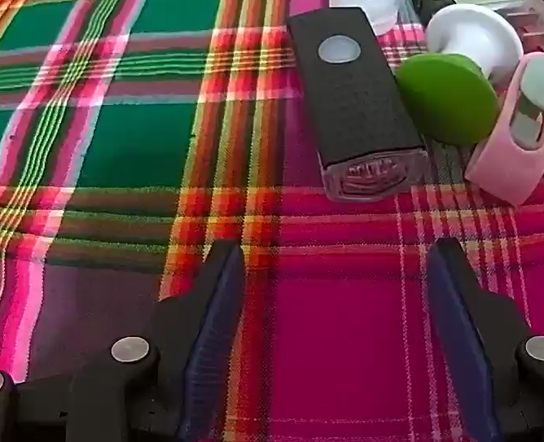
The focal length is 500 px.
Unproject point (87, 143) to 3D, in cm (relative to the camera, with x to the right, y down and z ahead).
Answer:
(-6.4, -2.4, 16.3)

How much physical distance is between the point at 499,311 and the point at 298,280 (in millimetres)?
56

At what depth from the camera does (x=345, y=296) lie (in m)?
0.12

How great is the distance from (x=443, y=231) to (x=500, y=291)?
2.3cm

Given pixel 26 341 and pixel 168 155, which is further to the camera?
pixel 168 155

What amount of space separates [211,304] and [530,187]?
0.282ft

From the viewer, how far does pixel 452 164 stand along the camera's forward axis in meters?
0.14

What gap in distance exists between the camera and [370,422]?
10.7cm

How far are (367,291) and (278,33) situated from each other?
0.11m

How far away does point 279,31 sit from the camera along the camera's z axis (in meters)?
0.18

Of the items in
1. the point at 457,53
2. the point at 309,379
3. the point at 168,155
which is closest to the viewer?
the point at 309,379

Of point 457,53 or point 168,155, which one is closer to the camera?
point 457,53

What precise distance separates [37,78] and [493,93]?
6.79 inches

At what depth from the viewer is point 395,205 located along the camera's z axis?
0.449ft

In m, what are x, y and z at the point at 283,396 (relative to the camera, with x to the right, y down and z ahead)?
(0.002, 0.041, 0.113)

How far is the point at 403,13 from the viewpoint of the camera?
18.4 centimetres

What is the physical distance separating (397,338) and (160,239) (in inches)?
2.71

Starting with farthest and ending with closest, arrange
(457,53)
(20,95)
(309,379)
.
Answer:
(20,95) > (457,53) > (309,379)

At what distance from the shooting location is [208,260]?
0.11m

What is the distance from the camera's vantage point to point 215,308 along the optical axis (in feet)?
0.31

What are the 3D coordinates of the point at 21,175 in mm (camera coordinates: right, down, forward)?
(-87, -12, 158)

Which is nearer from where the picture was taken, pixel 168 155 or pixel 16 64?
pixel 168 155

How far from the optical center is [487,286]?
0.12 m
